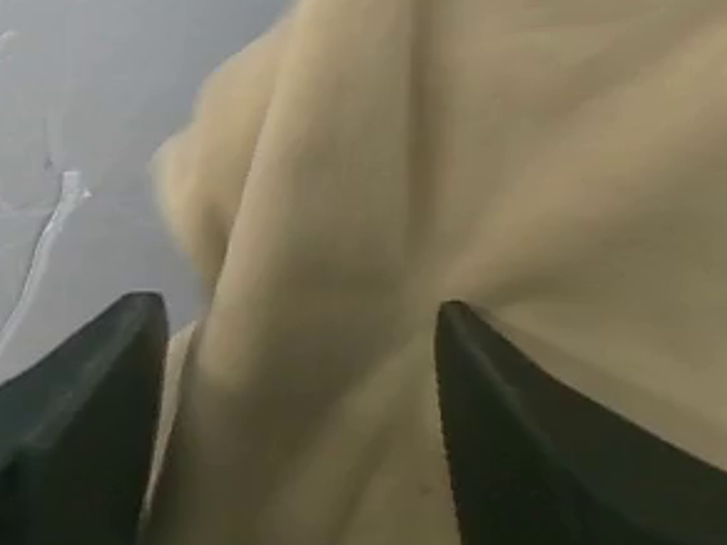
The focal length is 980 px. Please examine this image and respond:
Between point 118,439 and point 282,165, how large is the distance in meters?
0.046

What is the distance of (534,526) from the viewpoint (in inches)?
3.43

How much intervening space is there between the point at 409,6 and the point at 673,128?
55 mm

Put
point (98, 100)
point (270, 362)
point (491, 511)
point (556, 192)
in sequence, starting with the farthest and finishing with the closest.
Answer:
point (98, 100) > point (556, 192) > point (270, 362) > point (491, 511)

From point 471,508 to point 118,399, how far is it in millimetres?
44

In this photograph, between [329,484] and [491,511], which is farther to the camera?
[329,484]

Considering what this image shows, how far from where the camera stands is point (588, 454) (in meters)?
0.088

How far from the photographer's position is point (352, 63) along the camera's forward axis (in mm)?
143

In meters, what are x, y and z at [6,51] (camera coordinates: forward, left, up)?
(0.222, 0.084, 0.052)

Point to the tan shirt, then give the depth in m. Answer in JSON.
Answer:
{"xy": [695, 167], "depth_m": 0.176}

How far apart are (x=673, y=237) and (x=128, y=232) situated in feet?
0.458

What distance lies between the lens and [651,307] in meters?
0.181

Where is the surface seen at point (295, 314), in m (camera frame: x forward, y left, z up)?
(0.146, 0.010, -0.006)

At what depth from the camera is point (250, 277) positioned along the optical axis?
0.140 meters

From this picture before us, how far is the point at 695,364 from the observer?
7.34 inches

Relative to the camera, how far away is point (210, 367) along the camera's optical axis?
0.142m

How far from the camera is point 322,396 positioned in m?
0.155
